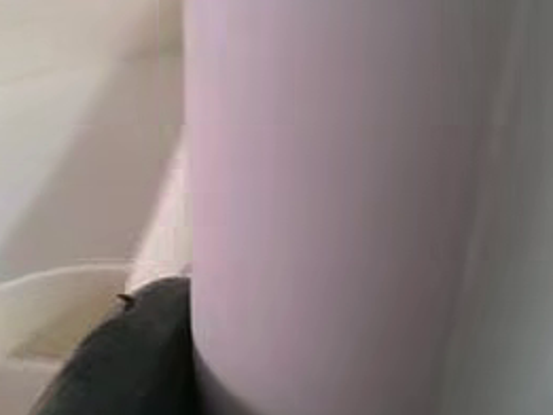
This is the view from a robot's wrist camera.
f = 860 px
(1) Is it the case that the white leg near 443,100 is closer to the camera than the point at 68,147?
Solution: yes
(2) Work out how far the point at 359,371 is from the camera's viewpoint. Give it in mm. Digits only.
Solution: 60
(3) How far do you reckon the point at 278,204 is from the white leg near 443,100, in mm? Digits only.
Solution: 13
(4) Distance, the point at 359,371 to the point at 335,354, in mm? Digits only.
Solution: 2
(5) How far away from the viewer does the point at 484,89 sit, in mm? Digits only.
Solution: 52
